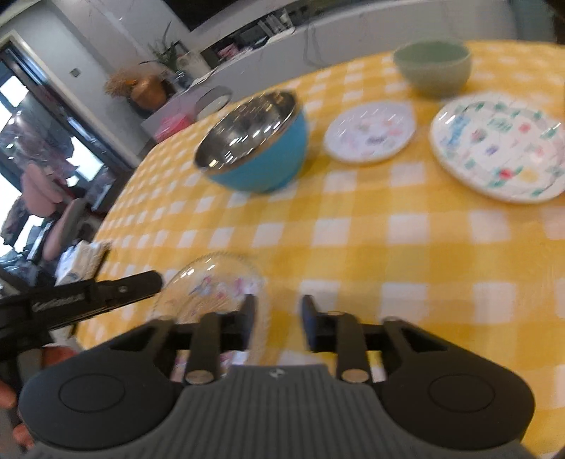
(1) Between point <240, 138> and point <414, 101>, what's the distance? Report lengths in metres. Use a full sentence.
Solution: A straight line from point <240, 138> to point <414, 101> would be 0.225 metres long.
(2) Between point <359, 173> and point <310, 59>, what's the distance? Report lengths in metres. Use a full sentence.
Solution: A straight line from point <359, 173> to point <310, 59> would be 1.560 metres long.
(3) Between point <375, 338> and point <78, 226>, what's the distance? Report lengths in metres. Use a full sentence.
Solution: A straight line from point <375, 338> to point <78, 226> would be 1.909 metres long.
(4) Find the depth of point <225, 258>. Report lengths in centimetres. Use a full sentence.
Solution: Along the camera's viewing axis, point <225, 258> is 20.6 centimetres out.
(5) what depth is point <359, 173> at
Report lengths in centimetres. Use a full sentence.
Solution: Point <359, 173> has a depth from the camera of 24.9 centimetres.
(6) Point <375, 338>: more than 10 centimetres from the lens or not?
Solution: no
